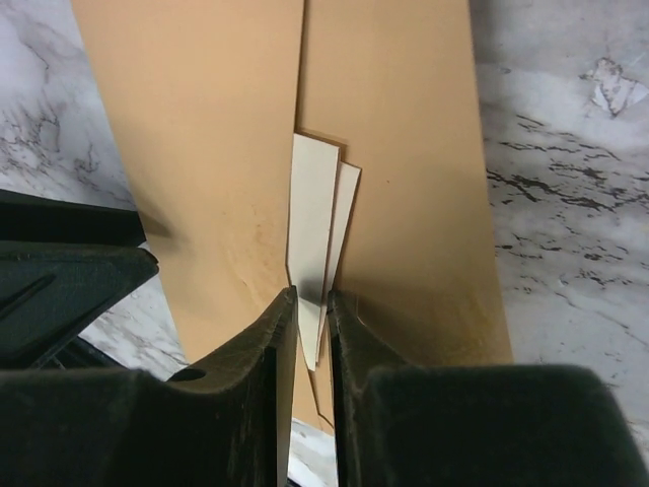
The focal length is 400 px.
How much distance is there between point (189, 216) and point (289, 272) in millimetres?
51

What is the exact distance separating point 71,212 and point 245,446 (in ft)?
0.52

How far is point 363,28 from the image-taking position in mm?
96

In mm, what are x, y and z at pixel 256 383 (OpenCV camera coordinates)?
(-12, 24, 69)

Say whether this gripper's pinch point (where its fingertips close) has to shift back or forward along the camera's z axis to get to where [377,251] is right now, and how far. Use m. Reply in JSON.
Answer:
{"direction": "back", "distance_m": 0.021}

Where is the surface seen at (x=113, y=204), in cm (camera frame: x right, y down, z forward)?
(-11.2, -2.2, 20.6)

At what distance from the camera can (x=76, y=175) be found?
21.0cm

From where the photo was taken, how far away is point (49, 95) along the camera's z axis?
0.18 m

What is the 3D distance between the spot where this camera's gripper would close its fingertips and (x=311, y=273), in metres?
0.009

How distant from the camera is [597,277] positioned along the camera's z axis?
9.8 centimetres

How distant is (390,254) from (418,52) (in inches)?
2.31

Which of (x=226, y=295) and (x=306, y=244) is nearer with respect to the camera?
(x=306, y=244)

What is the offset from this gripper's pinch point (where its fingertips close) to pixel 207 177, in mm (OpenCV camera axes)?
(-40, -46, 1)

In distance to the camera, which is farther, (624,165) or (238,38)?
(238,38)

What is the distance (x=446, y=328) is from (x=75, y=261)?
13.6 centimetres

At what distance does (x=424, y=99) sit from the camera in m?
0.10

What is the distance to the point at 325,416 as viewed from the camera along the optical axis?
199 mm

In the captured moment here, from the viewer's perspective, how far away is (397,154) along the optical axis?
0.11 m

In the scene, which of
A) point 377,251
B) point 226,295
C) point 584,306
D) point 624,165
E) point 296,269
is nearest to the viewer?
point 624,165

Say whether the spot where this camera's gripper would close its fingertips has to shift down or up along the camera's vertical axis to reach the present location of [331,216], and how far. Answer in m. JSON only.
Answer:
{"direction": "up", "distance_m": 0.029}

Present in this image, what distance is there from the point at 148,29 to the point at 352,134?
78 millimetres

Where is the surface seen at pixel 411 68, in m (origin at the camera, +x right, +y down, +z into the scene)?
(0.020, -0.043, 0.096)

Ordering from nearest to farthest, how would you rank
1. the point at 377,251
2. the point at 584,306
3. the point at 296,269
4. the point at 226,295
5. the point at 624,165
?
the point at 624,165 → the point at 584,306 → the point at 377,251 → the point at 296,269 → the point at 226,295

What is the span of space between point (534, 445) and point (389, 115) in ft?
0.29

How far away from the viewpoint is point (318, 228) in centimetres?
13.6

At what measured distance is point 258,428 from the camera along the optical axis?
6.8 centimetres

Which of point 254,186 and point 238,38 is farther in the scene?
point 254,186
